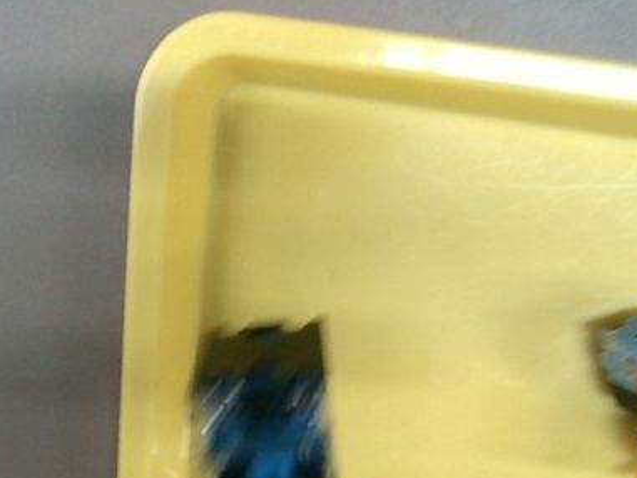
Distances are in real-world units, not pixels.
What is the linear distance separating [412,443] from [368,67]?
16.5 centimetres

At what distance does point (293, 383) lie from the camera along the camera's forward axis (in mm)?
138

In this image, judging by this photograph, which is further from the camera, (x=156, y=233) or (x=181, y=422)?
(x=181, y=422)

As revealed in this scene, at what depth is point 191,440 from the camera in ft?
0.984

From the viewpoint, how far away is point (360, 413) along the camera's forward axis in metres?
0.288

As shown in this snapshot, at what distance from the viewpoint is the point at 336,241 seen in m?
0.273

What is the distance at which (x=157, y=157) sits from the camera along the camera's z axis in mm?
247

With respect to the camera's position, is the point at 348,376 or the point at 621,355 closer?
the point at 621,355

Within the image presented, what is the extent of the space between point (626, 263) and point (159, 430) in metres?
0.208

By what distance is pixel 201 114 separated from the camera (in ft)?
0.850

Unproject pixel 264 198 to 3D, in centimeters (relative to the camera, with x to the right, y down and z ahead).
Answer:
(-2.2, -1.7, 27.3)

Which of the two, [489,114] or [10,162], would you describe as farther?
[10,162]

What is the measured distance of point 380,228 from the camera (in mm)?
270

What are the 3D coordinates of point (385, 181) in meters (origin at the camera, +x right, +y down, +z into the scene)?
(0.027, -0.023, 0.266)

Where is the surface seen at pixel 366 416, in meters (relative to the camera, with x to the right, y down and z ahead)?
(0.022, 0.081, 0.288)

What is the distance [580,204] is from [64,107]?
21.5 cm

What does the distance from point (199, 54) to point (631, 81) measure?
15.1 centimetres

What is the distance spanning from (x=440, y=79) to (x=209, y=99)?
89 millimetres

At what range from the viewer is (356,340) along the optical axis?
0.922 feet

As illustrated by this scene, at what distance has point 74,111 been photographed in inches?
10.77

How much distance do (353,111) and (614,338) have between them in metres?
0.138
